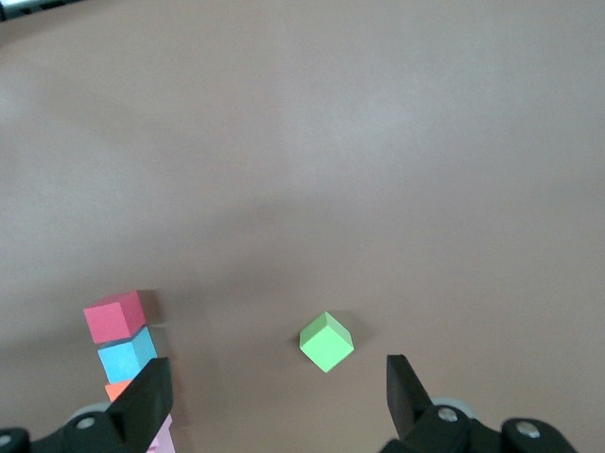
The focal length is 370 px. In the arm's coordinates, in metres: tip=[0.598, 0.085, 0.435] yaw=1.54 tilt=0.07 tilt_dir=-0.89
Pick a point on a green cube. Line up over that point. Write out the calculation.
Green cube: at (326, 343)
Where the gripper would land: (308, 222)
Gap right in the picture ≈ 0.027 m
Gap up in the picture ≈ -0.182 m
Picture right, in the arm's axes = (cos(yaw), sin(yaw)) = (cos(1.54), sin(1.54)) = (0.031, 1.000)
Picture up, in the arm's axes = (-sin(yaw), cos(yaw)) = (-1.000, 0.031)
Move = gap right × picture right + gap up × picture up = 0.027 × (0.031, 1.000) + (-0.182) × (-1.000, 0.031) = (0.183, 0.021) m
Goal = tip + move = (0.598, 0.085) + (0.183, 0.021) = (0.781, 0.106) m
Length of the move = √(0.183² + 0.021²) = 0.184 m
Already lined up (within 0.02 m)? 0.184 ≥ 0.02, so no
